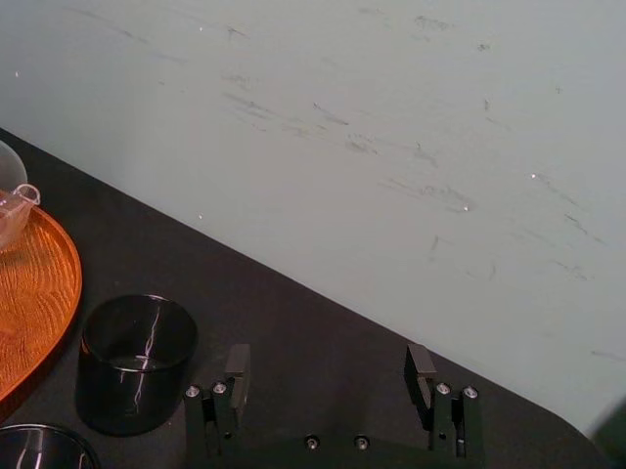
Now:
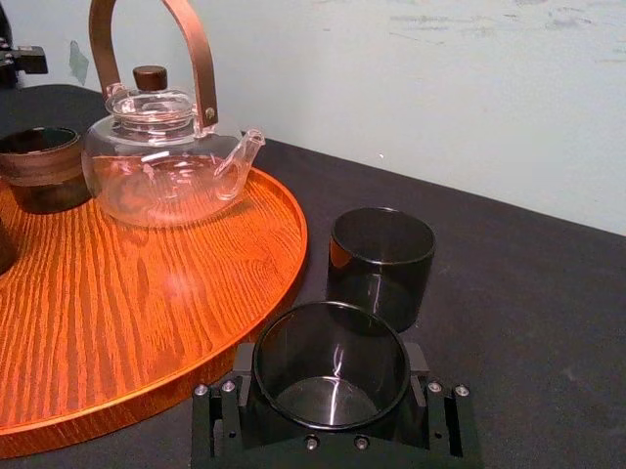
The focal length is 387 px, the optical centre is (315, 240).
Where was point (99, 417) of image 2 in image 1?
out of view
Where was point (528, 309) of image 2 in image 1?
[287, 403]
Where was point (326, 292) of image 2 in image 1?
[75, 380]
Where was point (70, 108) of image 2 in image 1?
out of view
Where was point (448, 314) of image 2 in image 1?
hidden
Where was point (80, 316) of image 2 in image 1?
out of view
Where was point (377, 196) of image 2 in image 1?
[181, 263]
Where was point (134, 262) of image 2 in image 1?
out of view
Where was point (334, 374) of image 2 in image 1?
out of view
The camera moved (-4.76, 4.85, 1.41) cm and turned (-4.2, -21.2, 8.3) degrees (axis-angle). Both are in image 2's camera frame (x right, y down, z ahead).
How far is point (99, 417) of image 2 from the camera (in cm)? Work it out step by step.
Match in image 1: out of view, so can't triangulate
Depth ≈ 18.1 cm
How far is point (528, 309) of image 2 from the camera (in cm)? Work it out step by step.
Match in image 1: (287, 403)
Lens distortion: small
Corrected for the turn = (287, 403) rotated by (4.2, 21.2, -8.3) degrees = (455, 370)
Shift in x = 455 - 528 = -73 px
Pixels from centre = 455 - 315 = 140 px
Depth = (focal length · move right - pixels from centre · move ahead) / shift = (387 · (-4.76) - 140 · 1.41) / (-73) = (-1842.12 - 197.4) / (-73) = -2039.52 / (-73) = 27.9 cm
